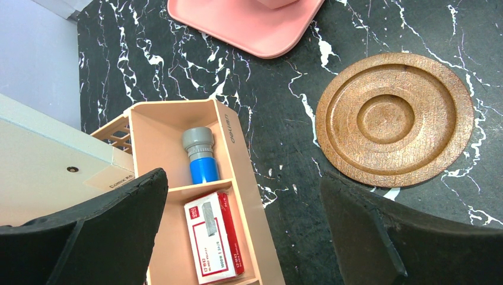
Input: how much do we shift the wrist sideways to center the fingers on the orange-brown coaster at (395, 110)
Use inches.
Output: 4.7 in to the right
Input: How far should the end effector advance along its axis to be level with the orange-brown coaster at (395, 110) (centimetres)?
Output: around 6.9 cm
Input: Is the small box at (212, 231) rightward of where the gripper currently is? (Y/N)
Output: N
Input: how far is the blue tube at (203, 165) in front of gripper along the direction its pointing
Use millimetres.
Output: around 64 mm
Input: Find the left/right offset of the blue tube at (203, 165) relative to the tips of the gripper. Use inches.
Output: 1.6 in to the left
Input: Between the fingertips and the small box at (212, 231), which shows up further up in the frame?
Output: the fingertips
